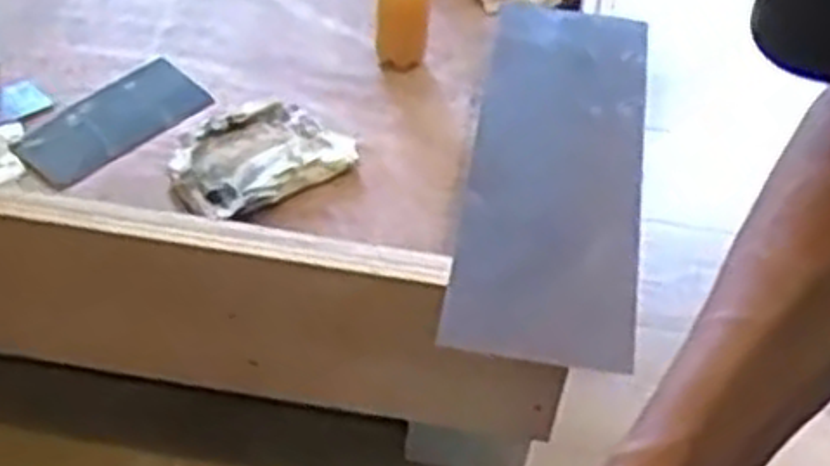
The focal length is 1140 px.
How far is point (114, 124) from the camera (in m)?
1.08
